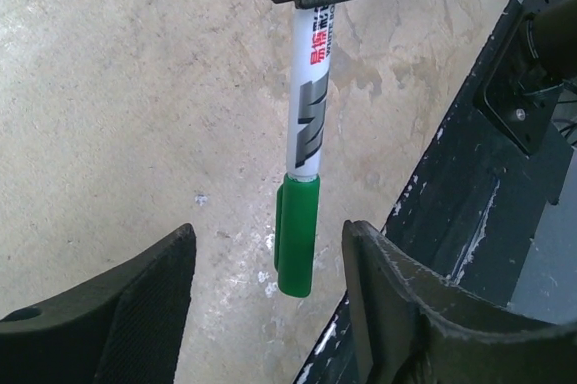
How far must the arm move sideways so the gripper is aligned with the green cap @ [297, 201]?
right: 7 mm
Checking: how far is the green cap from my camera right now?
124 mm
